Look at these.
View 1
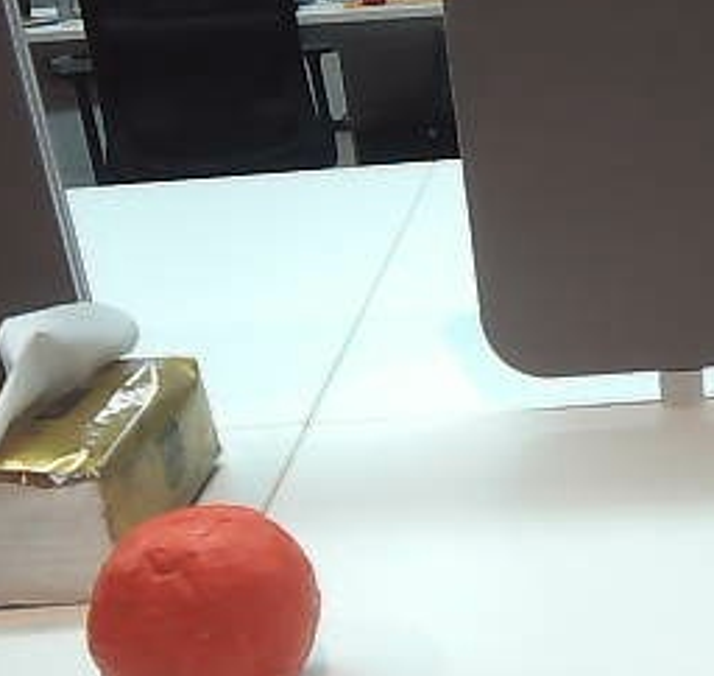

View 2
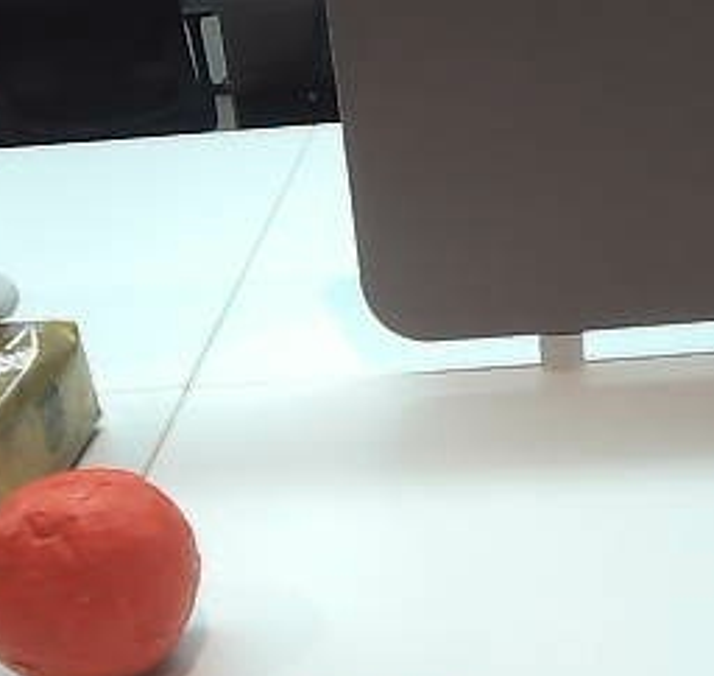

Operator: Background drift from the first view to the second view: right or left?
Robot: left
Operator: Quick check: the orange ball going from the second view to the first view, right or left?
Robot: right
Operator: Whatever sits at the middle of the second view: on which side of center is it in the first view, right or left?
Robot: right
